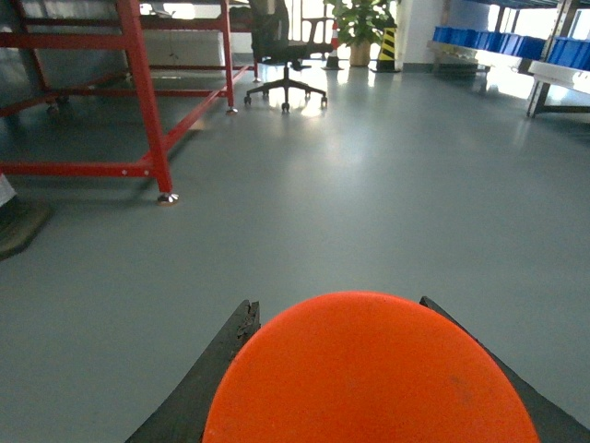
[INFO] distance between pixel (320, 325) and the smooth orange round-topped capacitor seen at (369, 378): 0.5 inches.
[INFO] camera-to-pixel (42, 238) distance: 48.0 inches.
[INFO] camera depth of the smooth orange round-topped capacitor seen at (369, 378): 2.5 inches.
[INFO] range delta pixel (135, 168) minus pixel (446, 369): 52.3 inches.
